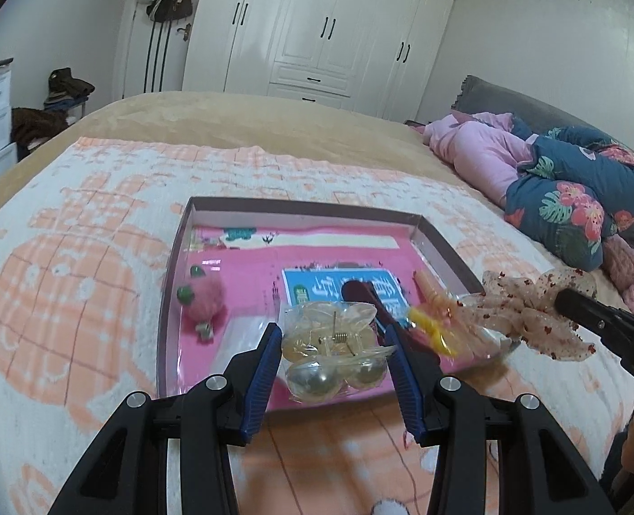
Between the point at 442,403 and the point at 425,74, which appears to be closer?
the point at 442,403

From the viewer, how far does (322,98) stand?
2.35m

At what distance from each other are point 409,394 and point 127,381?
0.18 metres

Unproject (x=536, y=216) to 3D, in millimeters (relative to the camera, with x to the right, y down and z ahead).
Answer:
(570, -112, 555)

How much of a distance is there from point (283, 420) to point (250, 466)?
40mm

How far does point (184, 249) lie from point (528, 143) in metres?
0.93

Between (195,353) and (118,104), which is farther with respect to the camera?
(118,104)

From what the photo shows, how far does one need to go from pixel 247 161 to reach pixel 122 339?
381mm

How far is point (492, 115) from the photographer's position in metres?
1.29

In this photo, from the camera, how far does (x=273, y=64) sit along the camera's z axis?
80.14 inches

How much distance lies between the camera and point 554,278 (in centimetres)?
14.0

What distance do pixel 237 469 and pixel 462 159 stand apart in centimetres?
101.1

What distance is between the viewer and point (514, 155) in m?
0.70

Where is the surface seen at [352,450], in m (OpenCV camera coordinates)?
(0.021, 0.125, 0.149)

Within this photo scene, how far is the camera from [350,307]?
0.383ft

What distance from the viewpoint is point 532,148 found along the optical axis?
0.60 meters

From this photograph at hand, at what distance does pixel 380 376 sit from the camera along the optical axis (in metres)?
0.10

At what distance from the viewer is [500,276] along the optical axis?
172 mm

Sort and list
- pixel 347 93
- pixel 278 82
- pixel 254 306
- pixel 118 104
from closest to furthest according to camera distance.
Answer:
pixel 254 306 → pixel 118 104 → pixel 278 82 → pixel 347 93

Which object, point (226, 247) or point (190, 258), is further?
point (226, 247)

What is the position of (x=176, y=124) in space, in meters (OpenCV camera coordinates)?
(-0.387, -0.363, 0.629)

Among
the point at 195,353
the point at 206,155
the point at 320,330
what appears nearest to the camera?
the point at 320,330

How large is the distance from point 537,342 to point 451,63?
297.5cm
